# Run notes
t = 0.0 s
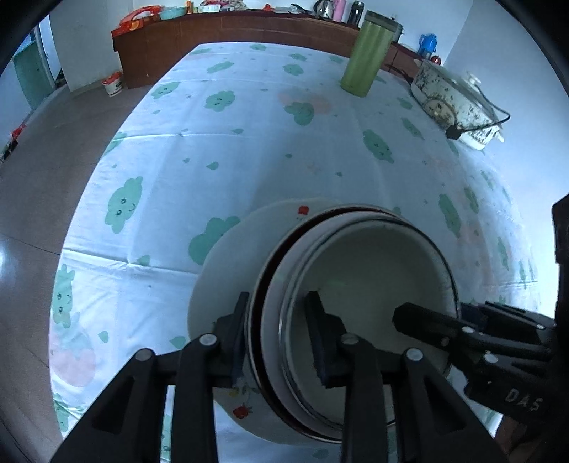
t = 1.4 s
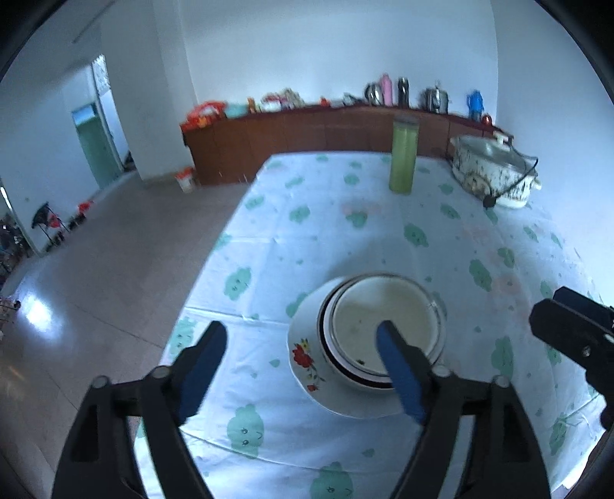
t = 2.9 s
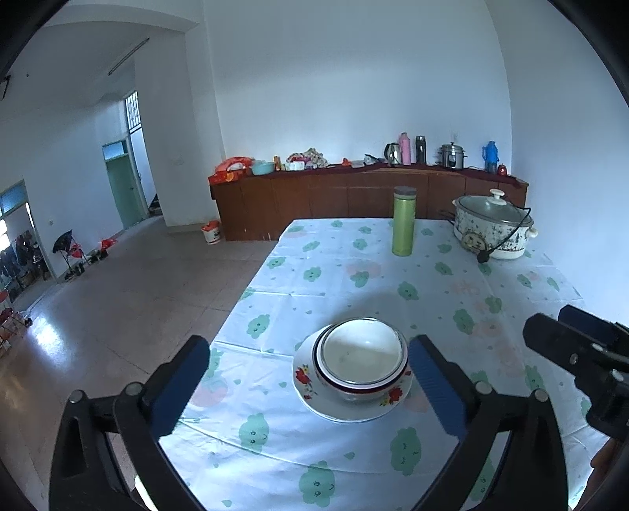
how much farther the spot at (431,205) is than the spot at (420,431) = 73.2 in.
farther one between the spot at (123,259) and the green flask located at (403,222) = The spot at (123,259).
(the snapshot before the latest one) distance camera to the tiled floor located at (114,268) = 69.2 in.
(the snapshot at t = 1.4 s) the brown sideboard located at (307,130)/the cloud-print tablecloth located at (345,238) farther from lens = The brown sideboard.
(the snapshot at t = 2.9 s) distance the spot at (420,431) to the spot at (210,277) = 91.0 in.
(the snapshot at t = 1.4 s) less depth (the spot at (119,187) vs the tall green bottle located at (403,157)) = The tall green bottle located at (403,157).
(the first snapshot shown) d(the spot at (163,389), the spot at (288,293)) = 2.5 in.
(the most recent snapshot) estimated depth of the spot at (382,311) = 18.2 in.
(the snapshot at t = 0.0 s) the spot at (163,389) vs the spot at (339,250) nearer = The spot at (163,389).
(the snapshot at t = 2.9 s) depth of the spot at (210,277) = 89.0 in.
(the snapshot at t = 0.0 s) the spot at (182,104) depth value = 10.1 in.
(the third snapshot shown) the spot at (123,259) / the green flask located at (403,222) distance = 160.0 in.
